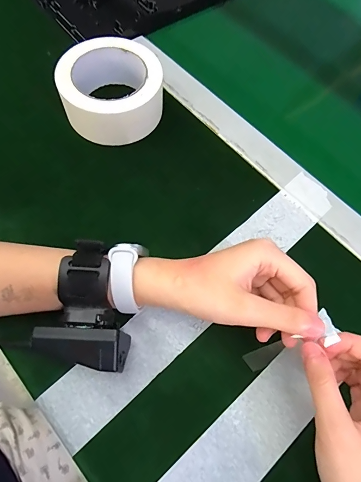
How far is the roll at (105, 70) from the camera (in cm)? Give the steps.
Opposite edges: (108, 36), (108, 145)
Physical size ~ 12.7 cm
Size in pixels = 145 - 36 = 109 px
Focal length ~ 330 px
Depth = focal length * physical size / size in pixels = 330 * 12.7 / 109 = 38.4 cm
